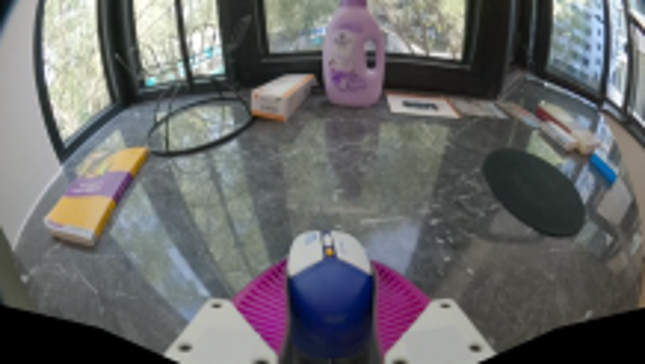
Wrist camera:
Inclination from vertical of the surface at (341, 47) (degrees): 1
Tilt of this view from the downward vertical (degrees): 51
